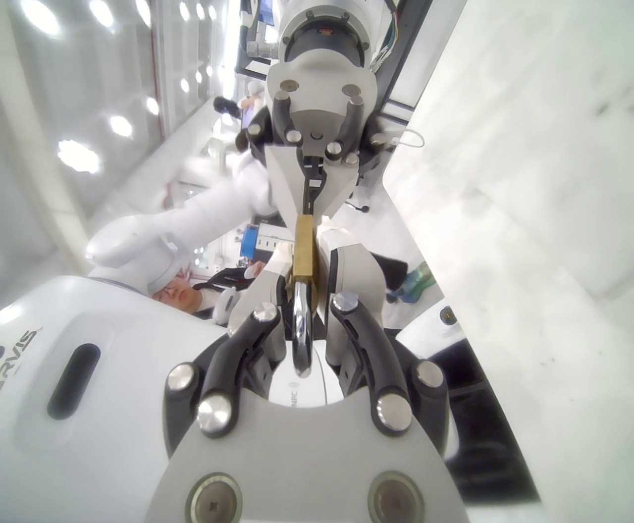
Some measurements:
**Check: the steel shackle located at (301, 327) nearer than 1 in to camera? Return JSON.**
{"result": false}

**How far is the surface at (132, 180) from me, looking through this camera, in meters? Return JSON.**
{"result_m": 4.226}

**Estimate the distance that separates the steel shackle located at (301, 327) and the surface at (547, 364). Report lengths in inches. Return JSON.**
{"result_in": 9.4}

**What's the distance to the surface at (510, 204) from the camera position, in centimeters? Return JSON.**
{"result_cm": 24.5}

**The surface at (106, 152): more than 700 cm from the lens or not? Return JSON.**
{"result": false}

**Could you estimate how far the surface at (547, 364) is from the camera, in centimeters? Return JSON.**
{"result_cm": 18.8}

